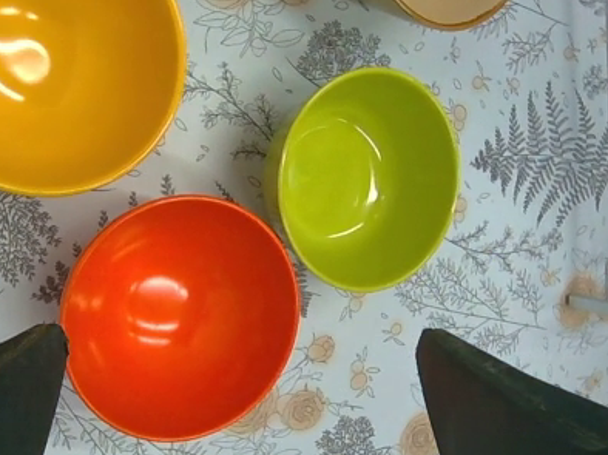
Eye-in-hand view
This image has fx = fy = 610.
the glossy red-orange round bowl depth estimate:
304 mm
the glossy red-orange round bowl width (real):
109 mm
